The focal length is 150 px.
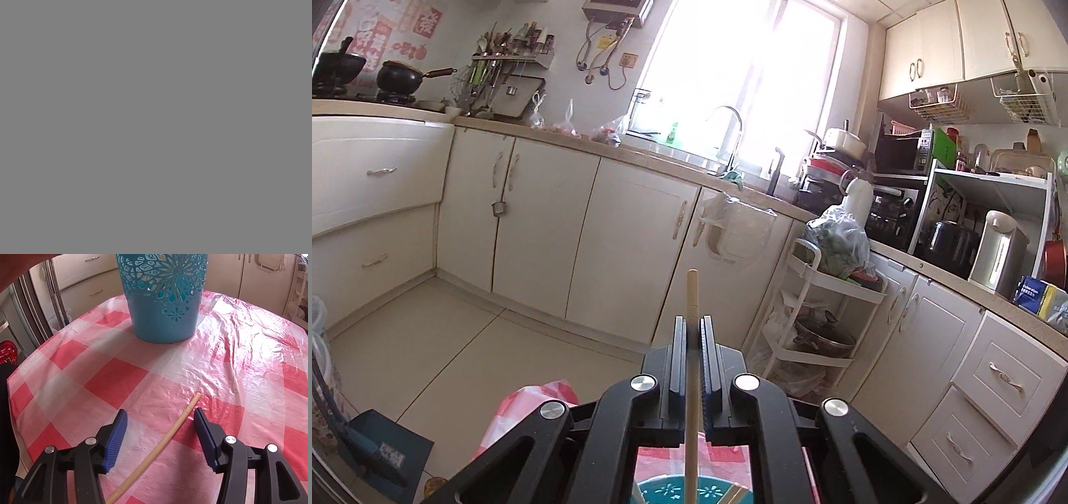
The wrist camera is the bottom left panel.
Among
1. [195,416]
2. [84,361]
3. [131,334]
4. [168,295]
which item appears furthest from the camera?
[131,334]

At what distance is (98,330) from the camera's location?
0.237 m

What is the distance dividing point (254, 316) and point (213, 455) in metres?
0.314

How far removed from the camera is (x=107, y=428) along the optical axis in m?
0.093

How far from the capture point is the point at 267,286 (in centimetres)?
61.8

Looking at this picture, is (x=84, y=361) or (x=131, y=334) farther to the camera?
(x=131, y=334)

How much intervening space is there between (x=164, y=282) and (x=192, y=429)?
0.477 ft

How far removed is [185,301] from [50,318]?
992 millimetres

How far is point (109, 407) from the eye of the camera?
13.8 centimetres

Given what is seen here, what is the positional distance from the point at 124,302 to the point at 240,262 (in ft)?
3.086

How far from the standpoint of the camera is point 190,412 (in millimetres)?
130

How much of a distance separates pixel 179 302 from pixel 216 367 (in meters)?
0.087

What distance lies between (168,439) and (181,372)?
7.7 centimetres

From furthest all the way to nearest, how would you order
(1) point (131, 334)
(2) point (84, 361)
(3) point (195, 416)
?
(1) point (131, 334) > (2) point (84, 361) > (3) point (195, 416)

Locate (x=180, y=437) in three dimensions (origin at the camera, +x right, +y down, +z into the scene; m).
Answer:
(0.021, 0.049, 0.115)

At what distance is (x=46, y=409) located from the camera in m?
0.137

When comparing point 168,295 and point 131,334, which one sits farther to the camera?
point 131,334

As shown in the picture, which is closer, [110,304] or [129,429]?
[129,429]

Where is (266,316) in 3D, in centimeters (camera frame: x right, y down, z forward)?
(26.8, -14.8, 25.2)

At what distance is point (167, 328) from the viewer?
0.589 ft

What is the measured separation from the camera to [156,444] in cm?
11.2

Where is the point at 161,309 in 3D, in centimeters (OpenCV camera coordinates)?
(0.9, -8.0, 15.8)

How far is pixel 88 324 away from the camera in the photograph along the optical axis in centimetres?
25.8
